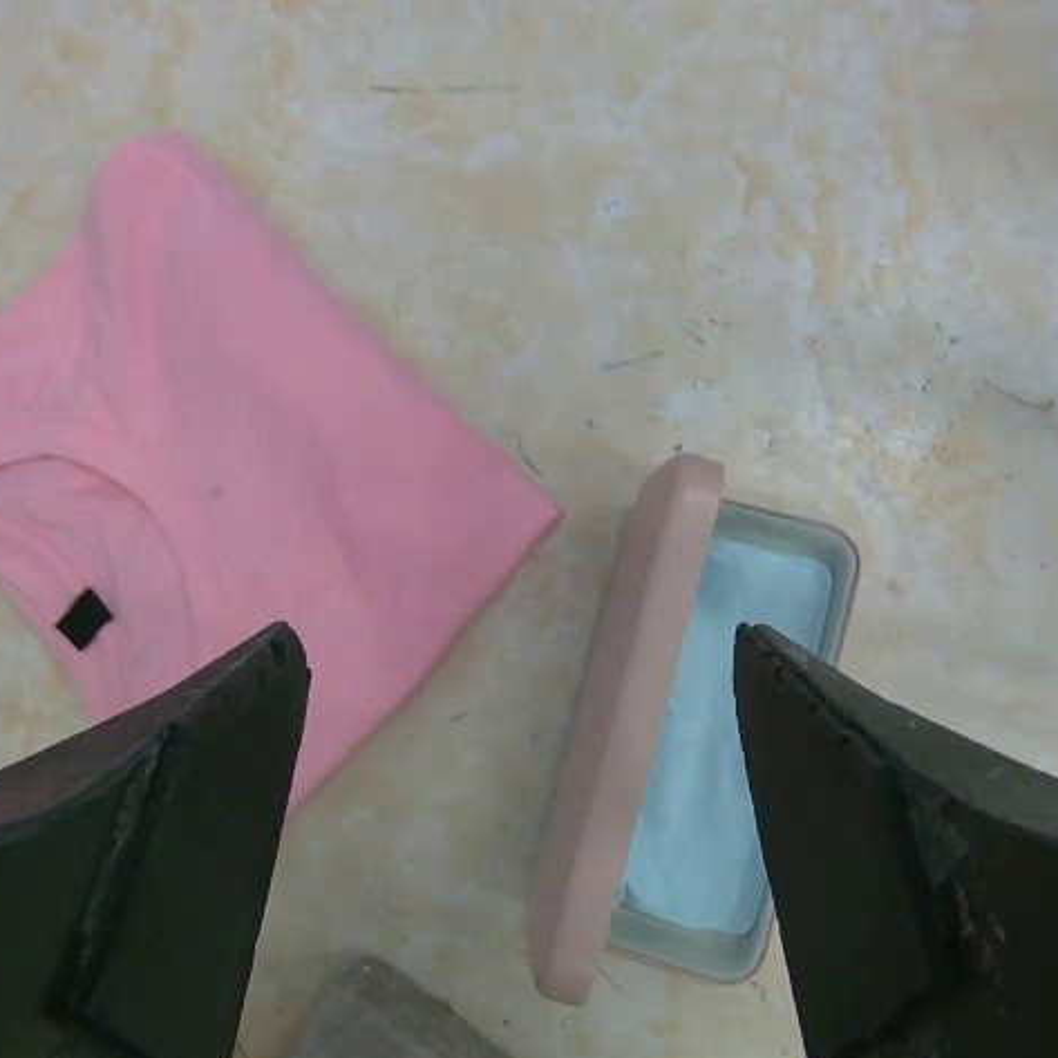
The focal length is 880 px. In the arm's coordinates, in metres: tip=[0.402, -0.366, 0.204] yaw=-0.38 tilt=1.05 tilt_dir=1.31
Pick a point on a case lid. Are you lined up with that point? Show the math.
Case lid: at (627, 719)
Where the gripper would land, going straight down: (607, 667)
Offset right in the picture ≈ 0.008 m
Offset up in the picture ≈ -0.015 m
Picture right, in the arm's axes = (cos(yaw), sin(yaw)) = (cos(-0.38), sin(-0.38)) = (0.929, -0.371)
Picture up, in the arm's axes = (-sin(yaw), cos(yaw)) = (0.371, 0.929)
Move = offset right × picture right + offset up × picture up = 0.008 × (0.929, -0.371) + (-0.015) × (0.371, 0.929) = (0.002, -0.017) m
Goal = tip + move = (0.402, -0.366) + (0.002, -0.017) = (0.404, -0.383) m
Distance to move = √(0.002² + (-0.017)²) = 0.017 m
Lined up (within 0.02 m)? 0.017 < 0.02, so yes
